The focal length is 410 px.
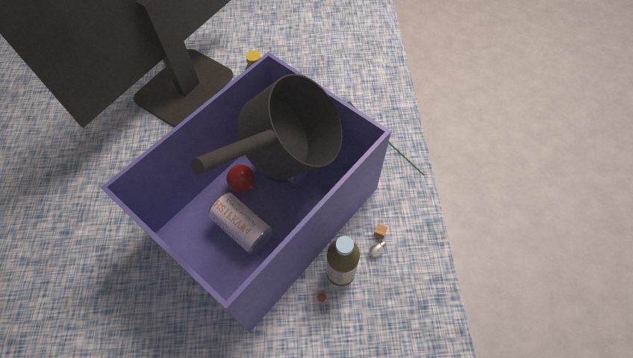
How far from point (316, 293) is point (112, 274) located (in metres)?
0.414

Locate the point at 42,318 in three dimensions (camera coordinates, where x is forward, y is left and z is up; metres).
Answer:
(0.795, 0.528, -0.268)

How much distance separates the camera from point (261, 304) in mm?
726

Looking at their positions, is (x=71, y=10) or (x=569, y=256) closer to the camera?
(x=71, y=10)

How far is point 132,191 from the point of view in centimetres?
73.7

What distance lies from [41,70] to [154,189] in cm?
27.8

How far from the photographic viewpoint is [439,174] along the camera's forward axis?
1820mm

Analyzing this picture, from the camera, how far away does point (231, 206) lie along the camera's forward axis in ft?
2.668

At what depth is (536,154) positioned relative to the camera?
6.115 feet

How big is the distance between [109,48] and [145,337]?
1.851 feet

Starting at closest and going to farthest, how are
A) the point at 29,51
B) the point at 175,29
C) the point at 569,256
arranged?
the point at 29,51 < the point at 175,29 < the point at 569,256

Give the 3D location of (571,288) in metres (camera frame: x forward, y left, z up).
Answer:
(1.575, -0.971, -0.416)

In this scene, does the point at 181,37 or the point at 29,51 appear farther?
the point at 181,37

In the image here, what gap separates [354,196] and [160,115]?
0.537 meters

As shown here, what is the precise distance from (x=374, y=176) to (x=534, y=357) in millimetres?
1109

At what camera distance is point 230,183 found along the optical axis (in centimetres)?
87.6

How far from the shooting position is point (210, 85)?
105.8 cm

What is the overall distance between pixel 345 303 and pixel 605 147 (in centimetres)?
169.8

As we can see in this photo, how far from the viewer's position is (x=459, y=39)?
7.267 feet

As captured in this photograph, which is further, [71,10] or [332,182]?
[332,182]

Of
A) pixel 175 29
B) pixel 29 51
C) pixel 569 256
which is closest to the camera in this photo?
pixel 29 51

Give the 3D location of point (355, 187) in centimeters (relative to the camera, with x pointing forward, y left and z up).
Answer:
(76.4, -7.2, -1.6)

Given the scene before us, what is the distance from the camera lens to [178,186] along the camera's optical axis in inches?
33.03
